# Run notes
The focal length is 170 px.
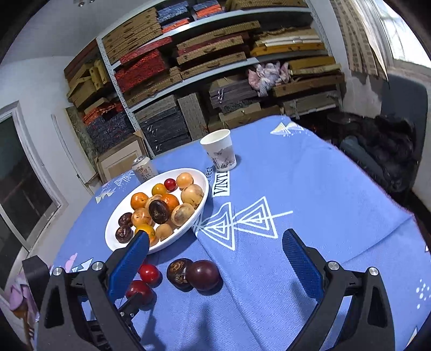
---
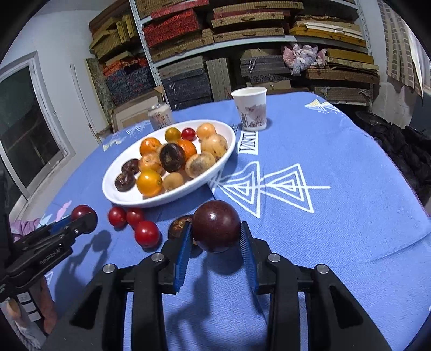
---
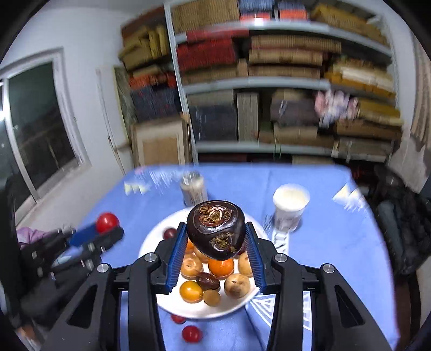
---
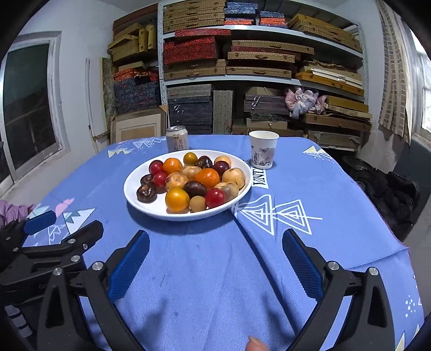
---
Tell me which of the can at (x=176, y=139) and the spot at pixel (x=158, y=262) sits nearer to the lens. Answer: The spot at pixel (x=158, y=262).
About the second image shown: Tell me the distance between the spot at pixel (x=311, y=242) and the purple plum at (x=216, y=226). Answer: About 99 millimeters.
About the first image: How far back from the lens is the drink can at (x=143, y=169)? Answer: About 444 millimeters.
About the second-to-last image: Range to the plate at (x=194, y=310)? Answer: About 208 millimeters.
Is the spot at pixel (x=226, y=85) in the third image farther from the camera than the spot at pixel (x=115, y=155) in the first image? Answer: No.
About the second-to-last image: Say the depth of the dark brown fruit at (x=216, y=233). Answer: About 106 millimeters.
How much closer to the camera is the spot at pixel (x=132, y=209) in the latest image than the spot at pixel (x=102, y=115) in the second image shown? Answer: 990 millimeters.
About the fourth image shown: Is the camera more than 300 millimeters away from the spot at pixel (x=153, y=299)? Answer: No.
